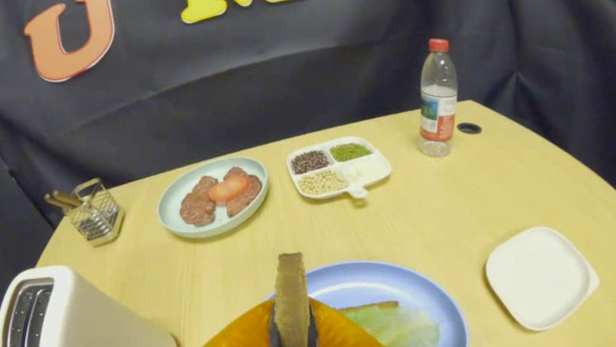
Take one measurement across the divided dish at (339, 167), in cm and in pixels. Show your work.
True span ~ 16.6 cm
Opposite edges: (294, 182), (387, 159)
Span in pixels = sqrt((387 - 294)**2 + (182 - 159)**2) = 96 px
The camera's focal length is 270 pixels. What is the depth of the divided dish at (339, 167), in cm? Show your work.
Depth = focal length * true span / span in pixels = 270 * 16.6 / 96 = 46.7 cm
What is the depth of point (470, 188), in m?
0.364
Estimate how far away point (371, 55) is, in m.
0.662
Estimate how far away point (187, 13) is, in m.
0.508
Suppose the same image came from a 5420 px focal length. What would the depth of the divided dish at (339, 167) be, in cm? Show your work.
Depth = focal length * true span / span in pixels = 5420 * 16.6 / 96 = 937.2 cm
